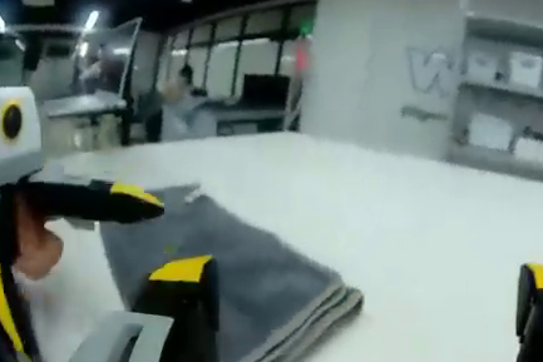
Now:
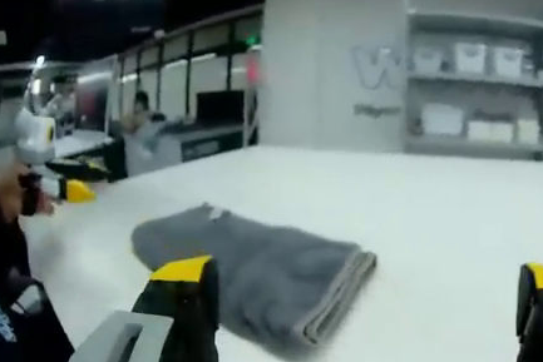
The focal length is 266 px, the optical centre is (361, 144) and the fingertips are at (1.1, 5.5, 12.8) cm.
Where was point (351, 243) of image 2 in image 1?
[333, 272]
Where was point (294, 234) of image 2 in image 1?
[268, 242]
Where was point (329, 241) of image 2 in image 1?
[307, 262]
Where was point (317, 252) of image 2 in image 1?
[288, 275]
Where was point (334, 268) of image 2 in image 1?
[299, 302]
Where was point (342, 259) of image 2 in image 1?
[314, 293]
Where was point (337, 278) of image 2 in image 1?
[299, 316]
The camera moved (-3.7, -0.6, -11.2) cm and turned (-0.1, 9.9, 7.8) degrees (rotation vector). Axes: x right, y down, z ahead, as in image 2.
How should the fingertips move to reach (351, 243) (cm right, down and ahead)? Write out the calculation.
Match in image 1: (333, 272)
Lens distortion: noticeable, but triangulation still works here
Without the rotation = (333, 272) rotated by (0.1, -9.9, -7.8) degrees = (304, 281)
Shift in x = 304 - 351 = -47 px
Pixels from centre = 304 - 361 = -57 px
Depth = (focal length * move right - pixels from centre * move ahead) / shift = (266 * (-3.7) - (-57) * (-11.2)) / (-47) = (-984.2 - 638.4) / (-47) = -1622.6 / (-47) = 34.5 cm
Right of the camera ~ -1.3 cm
Down from the camera ~ 13.6 cm
Offset = (right, down, depth) - fingertips = (-1.3, 13.6, 34.5) - (1.1, 5.5, 12.8) = (-2.4, 8.1, 21.7) cm
If I closed now, would that point be between the fingertips? no
